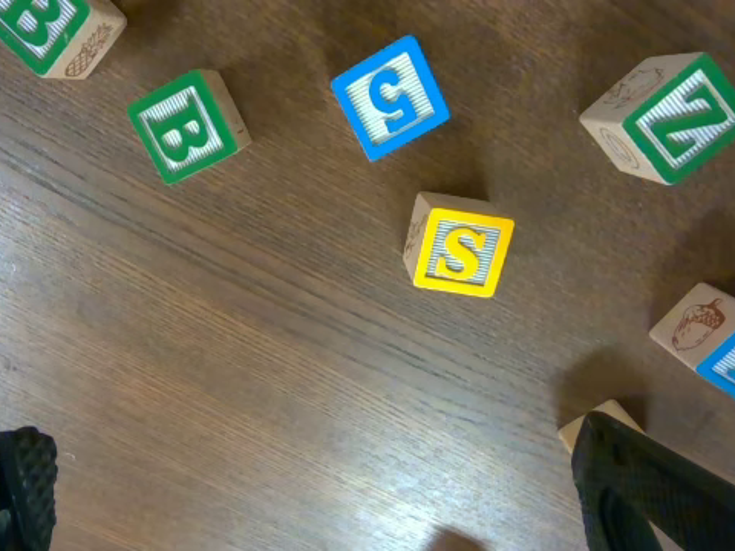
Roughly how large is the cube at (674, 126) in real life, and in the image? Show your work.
Physical span ≈ 4.0 cm
Opposite edges: (631, 72), (703, 163)
Span in the image = √((703 - 631)² + (163 - 72)²) = 116 px
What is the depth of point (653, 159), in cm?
16.1
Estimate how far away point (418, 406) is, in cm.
23.7
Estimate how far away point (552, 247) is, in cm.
20.5
